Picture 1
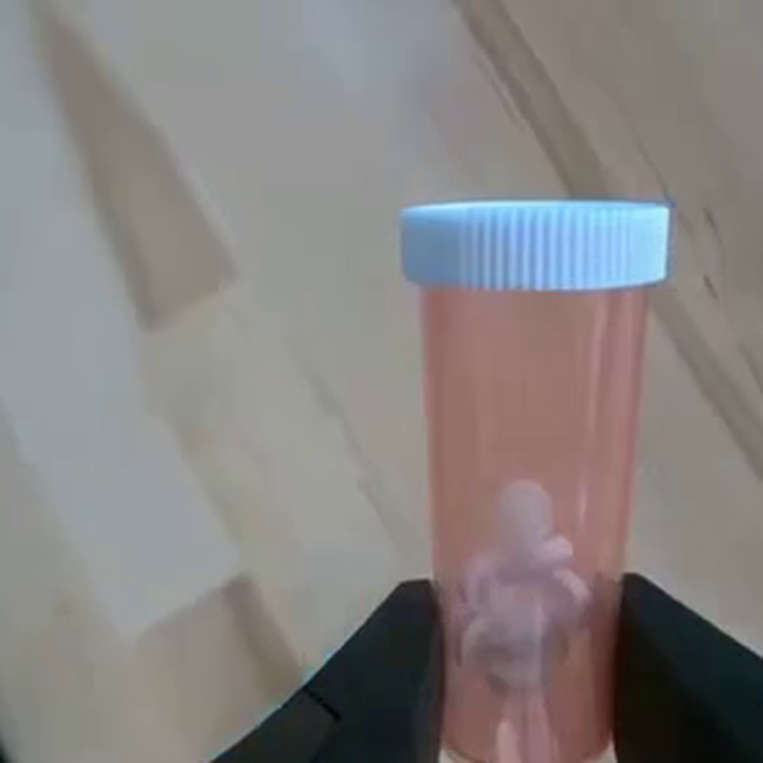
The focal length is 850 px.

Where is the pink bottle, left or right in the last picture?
right
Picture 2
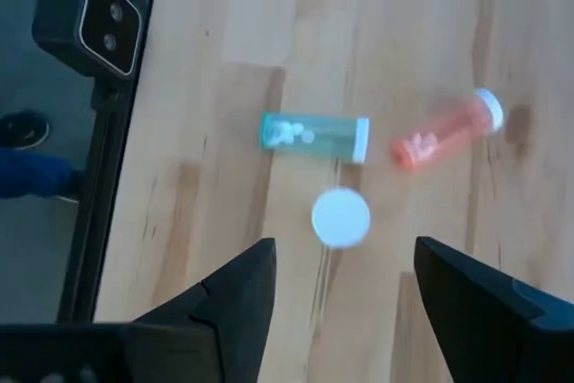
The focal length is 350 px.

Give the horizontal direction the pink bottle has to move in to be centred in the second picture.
left
